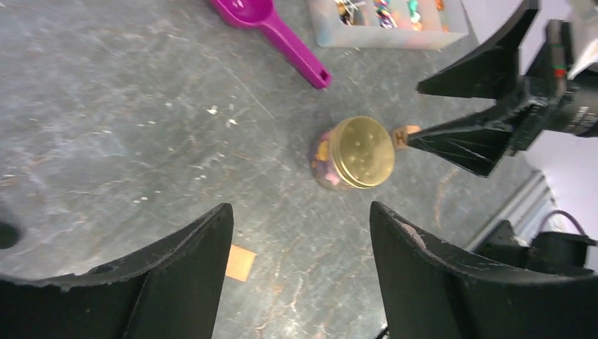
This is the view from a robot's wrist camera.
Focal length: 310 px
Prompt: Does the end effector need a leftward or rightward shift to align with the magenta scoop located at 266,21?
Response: Left

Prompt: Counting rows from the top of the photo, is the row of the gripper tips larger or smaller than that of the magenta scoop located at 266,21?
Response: Larger

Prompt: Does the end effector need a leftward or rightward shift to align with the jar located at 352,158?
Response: Right

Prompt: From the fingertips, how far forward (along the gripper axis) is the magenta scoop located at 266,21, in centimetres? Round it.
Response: 27 centimetres

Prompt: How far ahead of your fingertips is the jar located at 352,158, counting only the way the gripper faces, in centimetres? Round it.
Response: 15 centimetres

